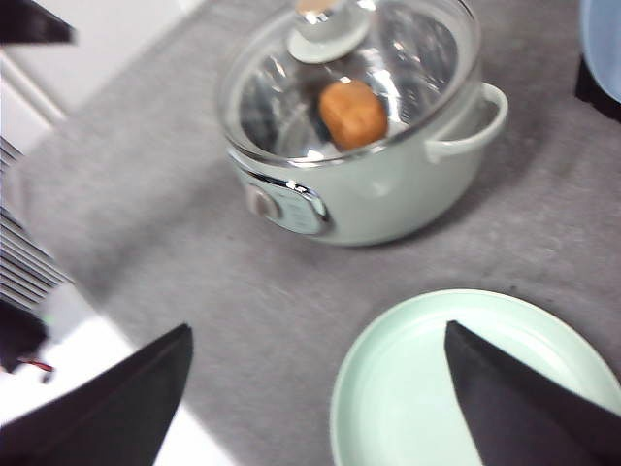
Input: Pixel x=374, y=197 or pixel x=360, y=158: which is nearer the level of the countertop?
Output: Pixel x=374, y=197 is lower.
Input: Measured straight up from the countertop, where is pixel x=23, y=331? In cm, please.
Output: It's 2.9 cm up.
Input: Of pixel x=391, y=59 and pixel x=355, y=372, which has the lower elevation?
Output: Pixel x=355, y=372 is lower.
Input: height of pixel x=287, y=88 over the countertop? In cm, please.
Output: It's 9.0 cm up.
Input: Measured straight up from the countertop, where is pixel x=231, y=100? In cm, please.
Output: It's 12.4 cm up.
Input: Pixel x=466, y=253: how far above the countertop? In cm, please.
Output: It's 0.0 cm up.
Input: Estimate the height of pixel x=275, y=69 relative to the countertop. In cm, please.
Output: Its height is 11.3 cm.
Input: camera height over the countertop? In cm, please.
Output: The camera is at 36.9 cm.
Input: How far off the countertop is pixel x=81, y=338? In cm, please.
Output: Its height is 0.0 cm.
